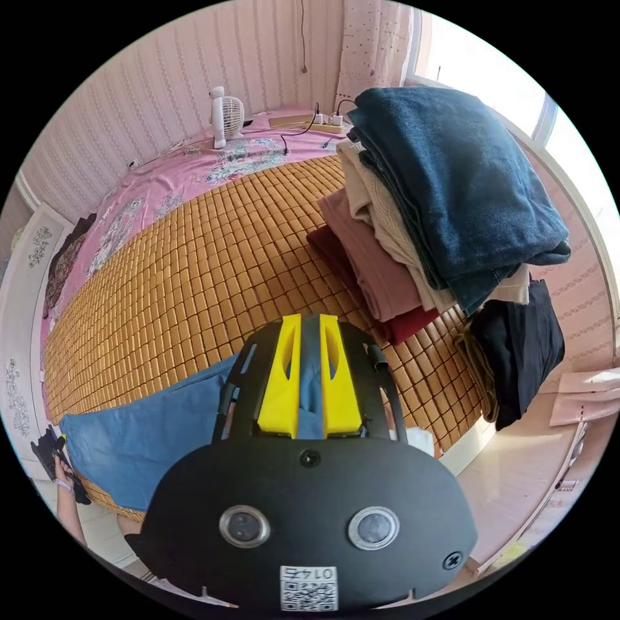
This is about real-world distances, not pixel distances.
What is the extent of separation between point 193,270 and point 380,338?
388 millimetres

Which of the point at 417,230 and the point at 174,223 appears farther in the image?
the point at 174,223

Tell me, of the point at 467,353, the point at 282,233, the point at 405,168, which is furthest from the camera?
the point at 282,233

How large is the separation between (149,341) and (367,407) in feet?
1.380

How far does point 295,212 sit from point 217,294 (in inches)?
9.69

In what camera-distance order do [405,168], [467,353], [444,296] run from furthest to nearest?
[467,353], [444,296], [405,168]

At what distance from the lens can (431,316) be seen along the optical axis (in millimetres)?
244

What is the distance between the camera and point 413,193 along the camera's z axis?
0.134m

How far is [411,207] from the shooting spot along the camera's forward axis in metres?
0.150

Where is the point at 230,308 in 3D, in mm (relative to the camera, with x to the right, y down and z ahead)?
(-145, -15, 302)

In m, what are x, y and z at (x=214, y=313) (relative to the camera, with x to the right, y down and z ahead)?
(-0.177, -0.006, 0.299)

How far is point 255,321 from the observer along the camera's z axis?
292 millimetres

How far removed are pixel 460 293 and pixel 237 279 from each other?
34.3 centimetres

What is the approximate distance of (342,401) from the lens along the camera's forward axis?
0.066 metres

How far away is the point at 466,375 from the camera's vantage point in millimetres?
255

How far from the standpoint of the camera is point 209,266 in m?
0.332

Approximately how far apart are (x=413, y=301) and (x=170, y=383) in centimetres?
41.1

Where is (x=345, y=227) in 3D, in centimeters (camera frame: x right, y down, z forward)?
(4.6, -12.4, 23.2)

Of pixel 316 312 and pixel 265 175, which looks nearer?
pixel 316 312

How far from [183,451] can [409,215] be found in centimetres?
47.4

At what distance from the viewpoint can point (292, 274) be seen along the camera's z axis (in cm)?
32.0

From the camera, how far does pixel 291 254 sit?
33.4 centimetres

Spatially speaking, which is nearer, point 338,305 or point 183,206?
point 338,305
